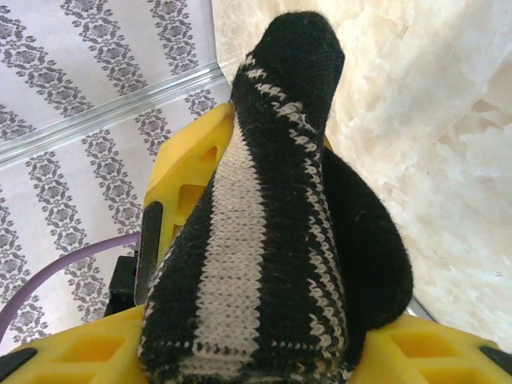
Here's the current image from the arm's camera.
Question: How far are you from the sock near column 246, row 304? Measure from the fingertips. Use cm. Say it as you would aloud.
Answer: three centimetres

